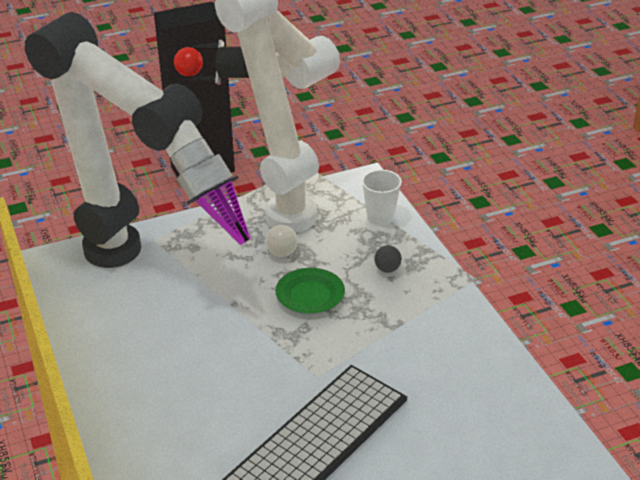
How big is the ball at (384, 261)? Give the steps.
Physical size ~ 5.5 cm
Edges: (378, 268), (397, 249)
Size in pixels = sqrt((397 - 378)**2 + (268 - 249)**2) = 27 px
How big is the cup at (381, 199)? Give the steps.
Physical size ~ 12.0 cm
Edges: (381, 170), (381, 225)
Size in pixels = 225 - 170 = 55 px
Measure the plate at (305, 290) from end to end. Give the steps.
Physical size ~ 13.7 cm
Edges: (276, 294), (344, 286)
Size in pixels = sqrt((344 - 276)**2 + (294 - 286)**2) = 68 px
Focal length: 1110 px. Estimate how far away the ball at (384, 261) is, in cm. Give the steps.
Distance = focal length * physical size / size in pixels = 1110 * 5.5 / 27 = 226.1 cm
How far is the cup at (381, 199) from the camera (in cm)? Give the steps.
Distance = focal length * physical size / size in pixels = 1110 * 12.0 / 55 = 242.2 cm
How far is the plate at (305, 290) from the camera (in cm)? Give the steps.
Distance = focal length * physical size / size in pixels = 1110 * 13.7 / 68 = 223.6 cm
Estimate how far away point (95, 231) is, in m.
2.26
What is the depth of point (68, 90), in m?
2.10
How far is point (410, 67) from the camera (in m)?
4.51
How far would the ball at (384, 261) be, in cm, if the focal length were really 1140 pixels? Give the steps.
Distance = focal length * physical size / size in pixels = 1140 * 5.5 / 27 = 232.2 cm
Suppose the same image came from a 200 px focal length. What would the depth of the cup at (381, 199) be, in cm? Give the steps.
Distance = focal length * physical size / size in pixels = 200 * 12.0 / 55 = 43.6 cm
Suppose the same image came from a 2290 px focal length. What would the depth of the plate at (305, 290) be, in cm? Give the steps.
Distance = focal length * physical size / size in pixels = 2290 * 13.7 / 68 = 461.4 cm
